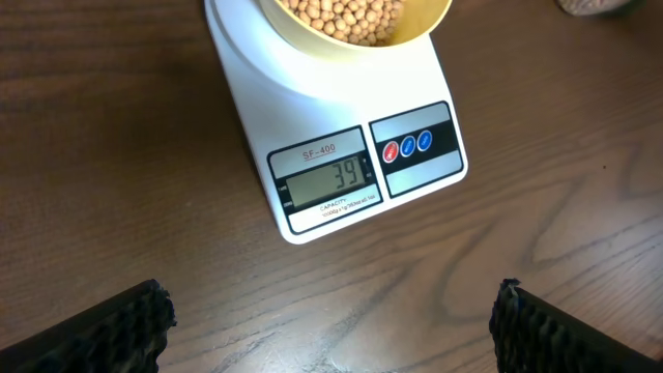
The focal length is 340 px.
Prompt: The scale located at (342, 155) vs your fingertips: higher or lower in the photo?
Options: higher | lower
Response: higher

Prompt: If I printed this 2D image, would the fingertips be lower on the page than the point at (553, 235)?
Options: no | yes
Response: yes

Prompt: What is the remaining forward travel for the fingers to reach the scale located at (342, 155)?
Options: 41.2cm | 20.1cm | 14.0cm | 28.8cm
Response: 14.0cm

